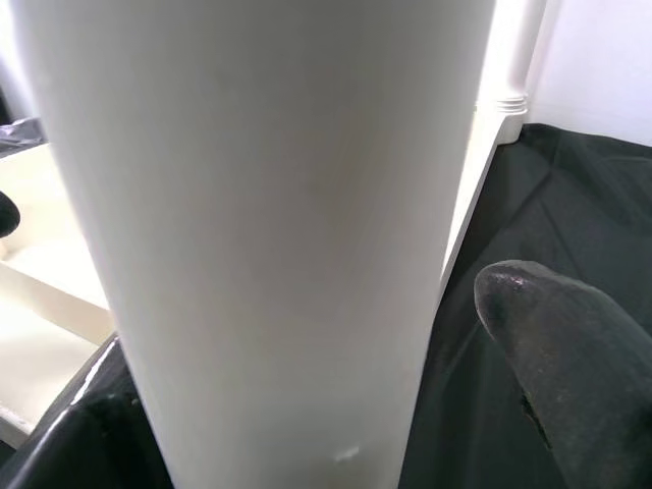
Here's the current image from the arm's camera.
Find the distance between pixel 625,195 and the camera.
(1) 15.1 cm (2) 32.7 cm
(2)
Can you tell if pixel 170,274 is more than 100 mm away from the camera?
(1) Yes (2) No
(2)
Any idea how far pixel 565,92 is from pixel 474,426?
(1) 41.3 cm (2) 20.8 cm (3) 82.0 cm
(1)
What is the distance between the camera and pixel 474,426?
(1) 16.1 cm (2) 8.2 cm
(1)
